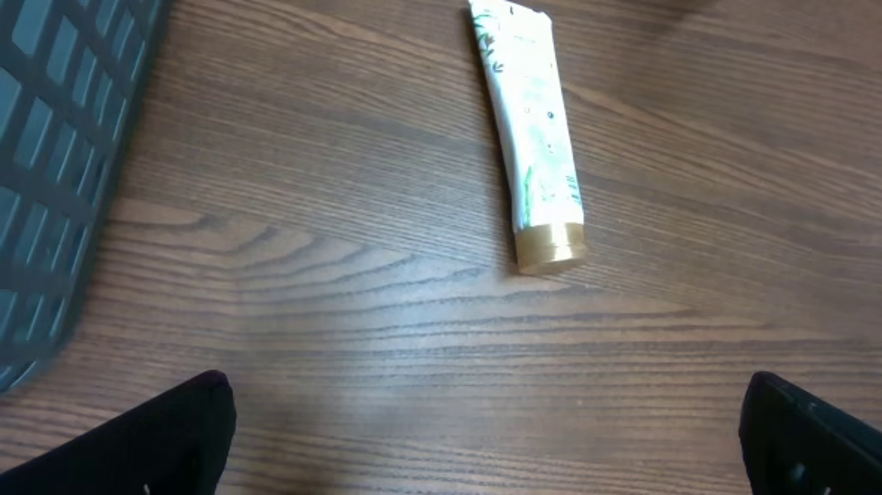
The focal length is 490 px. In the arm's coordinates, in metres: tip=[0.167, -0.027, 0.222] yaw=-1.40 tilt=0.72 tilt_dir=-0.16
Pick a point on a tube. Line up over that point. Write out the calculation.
Tube: pixel (512, 27)
Spot straight below the gripper: (378, 354)
Error right in the image ≈ 0.083 m
Error up in the image ≈ 0.234 m
Image right, in the arm's axes = (cos(yaw), sin(yaw)) = (cos(-1.40), sin(-1.40)) = (0.170, -0.985)
Image up, in the arm's axes = (-sin(yaw), cos(yaw)) = (0.985, 0.170)
Move = error right · image right + error up · image up = 0.083 · (0.170, -0.985) + 0.234 · (0.985, 0.170) = (0.245, -0.042) m
Goal = tip + move = (0.167, -0.027) + (0.245, -0.042) = (0.412, -0.069) m
Length of the move = √(0.245² + (-0.042)²) = 0.249 m
Lined up to begin with (within 0.02 m)? 0.249 ≥ 0.02, so no
